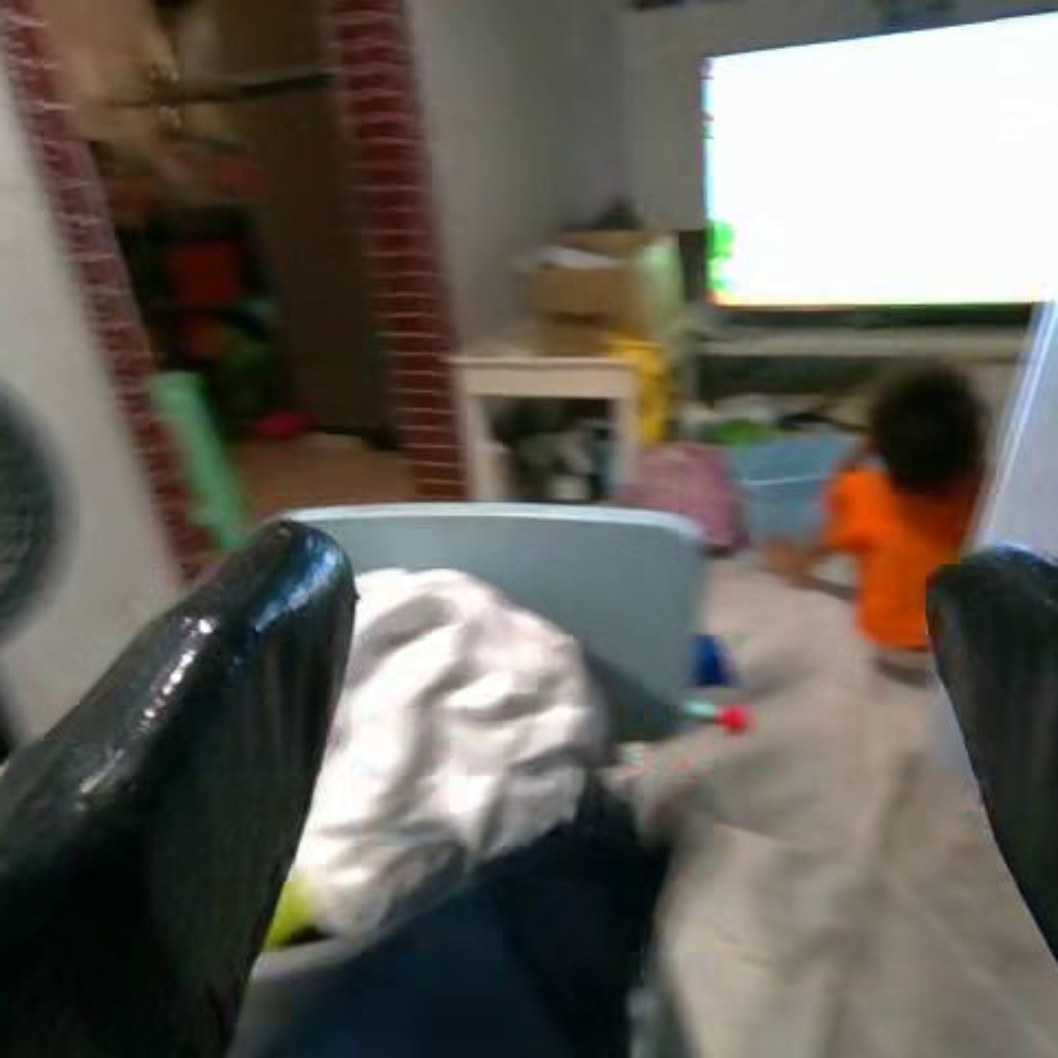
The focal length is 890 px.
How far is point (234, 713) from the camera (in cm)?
7.0
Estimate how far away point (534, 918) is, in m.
0.404
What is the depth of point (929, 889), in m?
0.982
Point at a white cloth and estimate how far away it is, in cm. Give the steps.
Position in the image: (468, 737)
Opposite edges: (429, 899), (497, 594)
Size in pixels = √((497 − 429)² + (899 − 594)²) = 312 px
Actual size ≈ 16.4 cm
Distance = focal length × actual size ÷ size in pixels = 890 × 16.4 ÷ 312 = 46.8 cm
